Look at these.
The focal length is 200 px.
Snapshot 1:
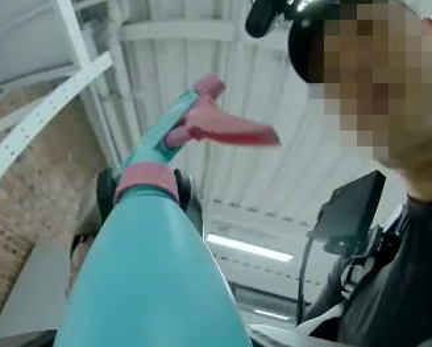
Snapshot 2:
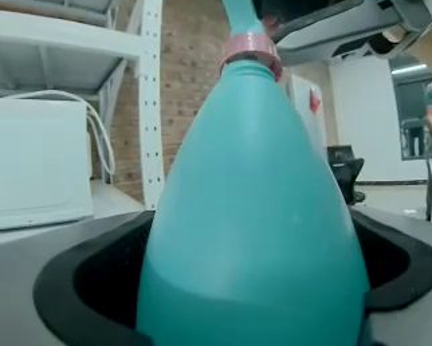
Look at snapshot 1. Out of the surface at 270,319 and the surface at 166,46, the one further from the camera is the surface at 270,319.
